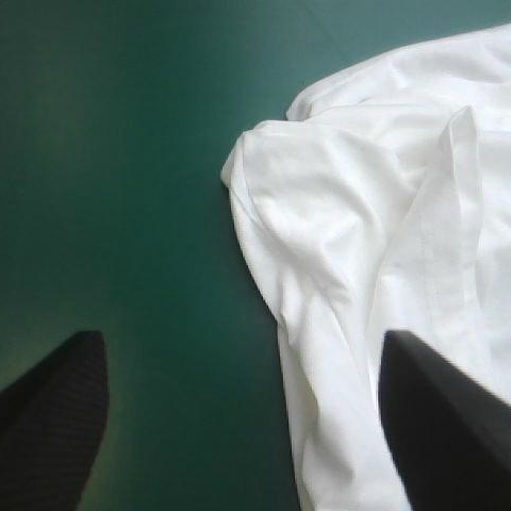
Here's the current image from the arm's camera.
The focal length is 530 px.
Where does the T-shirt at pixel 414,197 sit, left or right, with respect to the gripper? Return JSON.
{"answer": "right"}
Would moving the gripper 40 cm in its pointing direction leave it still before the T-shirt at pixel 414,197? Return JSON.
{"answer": false}
